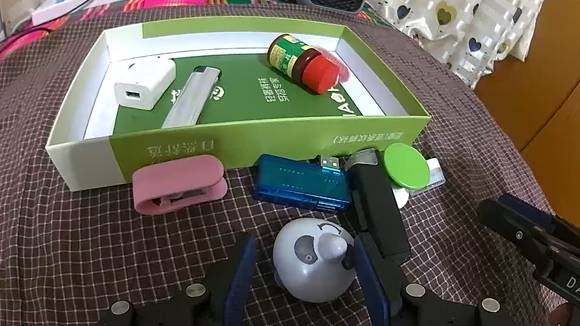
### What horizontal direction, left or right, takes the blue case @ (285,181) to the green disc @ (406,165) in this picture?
right

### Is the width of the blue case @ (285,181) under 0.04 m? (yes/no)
yes

